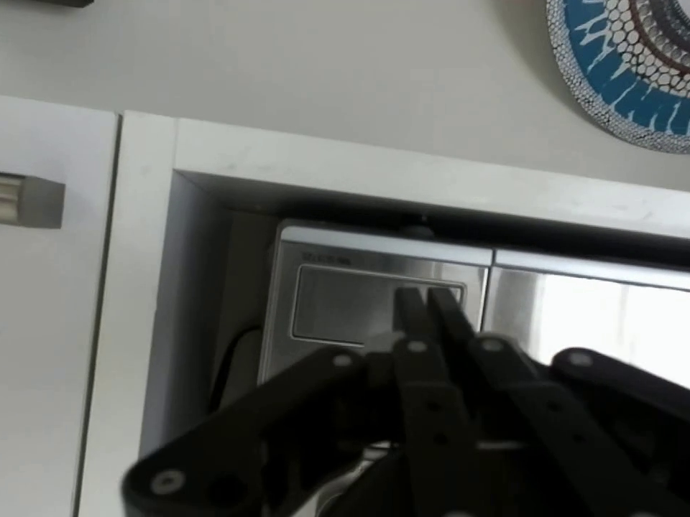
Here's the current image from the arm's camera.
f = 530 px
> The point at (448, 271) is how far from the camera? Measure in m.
roughly 0.214 m
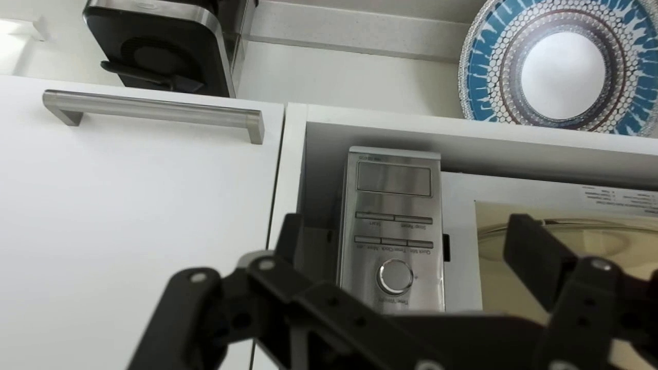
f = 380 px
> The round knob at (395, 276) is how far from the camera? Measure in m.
roughly 0.305 m
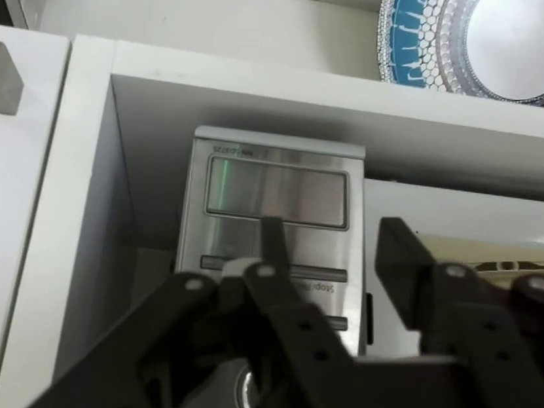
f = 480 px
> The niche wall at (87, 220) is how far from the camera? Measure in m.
roughly 0.209 m
